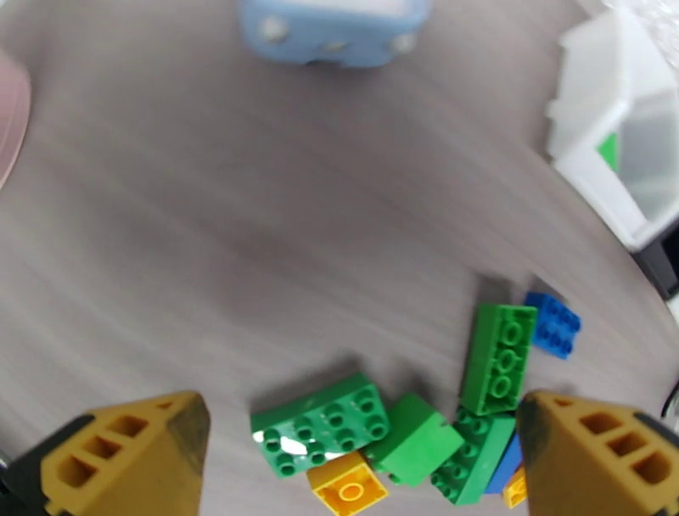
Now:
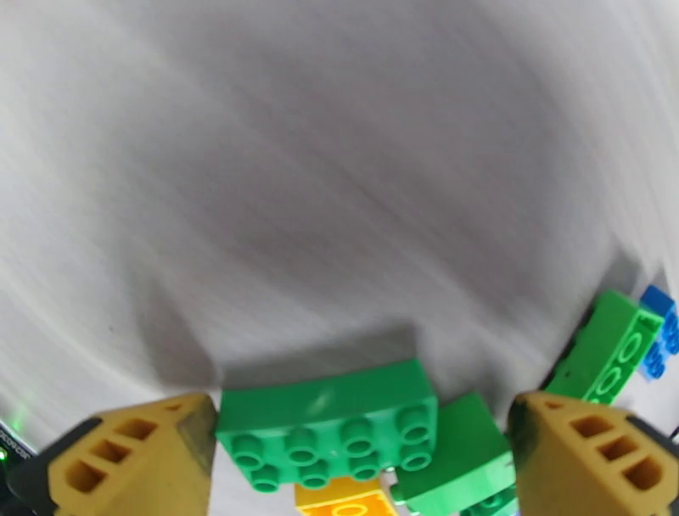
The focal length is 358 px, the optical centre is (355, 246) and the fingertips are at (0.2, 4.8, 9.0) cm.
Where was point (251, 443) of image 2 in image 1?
[273, 434]
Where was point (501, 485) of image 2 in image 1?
[449, 446]
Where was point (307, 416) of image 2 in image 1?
[303, 410]
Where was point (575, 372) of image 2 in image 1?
[476, 361]
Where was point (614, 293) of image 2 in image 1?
[487, 304]
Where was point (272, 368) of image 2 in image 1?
[278, 394]
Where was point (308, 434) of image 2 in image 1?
[305, 419]
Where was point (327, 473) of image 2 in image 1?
[324, 450]
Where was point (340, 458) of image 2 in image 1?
[329, 435]
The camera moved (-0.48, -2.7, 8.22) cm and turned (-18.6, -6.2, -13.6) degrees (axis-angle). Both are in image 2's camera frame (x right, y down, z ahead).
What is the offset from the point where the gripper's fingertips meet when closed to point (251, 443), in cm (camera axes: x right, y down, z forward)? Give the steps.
Same point in image 1: (273, 434)
Lens distortion: small
Without the rotation = (273, 434) rotated by (18.6, 6.2, 13.6) degrees = (295, 285)
Shift in y = 285 - 443 = -158 px
Pixels from centre = 285 - 246 = 39 px
Depth = (focal length * move down - pixels from centre * move ahead) / shift = (358 * (-2.7) - 39 * 8.22) / (-158) = (-966.6 - 320.58) / (-158) = -1287.18 / (-158) = 8.1 cm
Right of the camera: about -2.8 cm
Down from the camera: about 5.3 cm
From the fingertips = (right, down, depth) - fingertips = (-2.8, 5.3, 8.1) - (0.2, 4.8, 9.0) = (-3.0, 0.5, -0.9) cm
Would closing now pinch that exact spot? maybe
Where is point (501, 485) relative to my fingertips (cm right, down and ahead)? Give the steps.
Same point in image 1: (449, 446)
Lens distortion: too large to triangulate
Depth by eye: about 9.8 cm
Right of the camera: about 5.3 cm
Down from the camera: about 8.7 cm
From the fingertips = (right, down, depth) - fingertips = (5.3, 8.7, 9.8) - (0.2, 4.8, 9.0) = (5.1, 3.9, 0.8) cm
Would closing now pinch that exact spot? no
